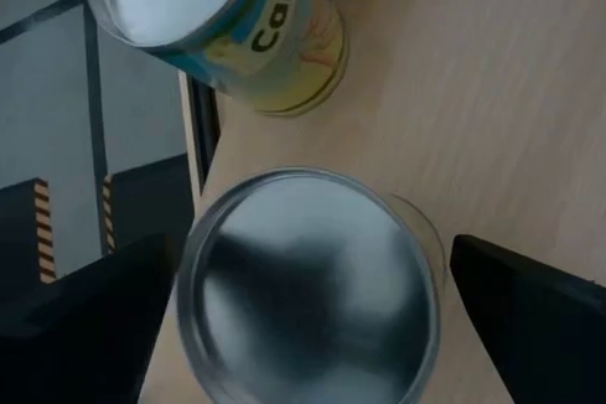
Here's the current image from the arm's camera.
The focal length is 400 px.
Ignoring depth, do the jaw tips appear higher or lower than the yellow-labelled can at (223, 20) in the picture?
lower
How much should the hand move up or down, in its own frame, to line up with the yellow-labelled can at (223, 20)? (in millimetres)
61 mm up
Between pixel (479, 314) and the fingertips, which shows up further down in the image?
pixel (479, 314)
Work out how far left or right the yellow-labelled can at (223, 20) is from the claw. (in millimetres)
29 mm left
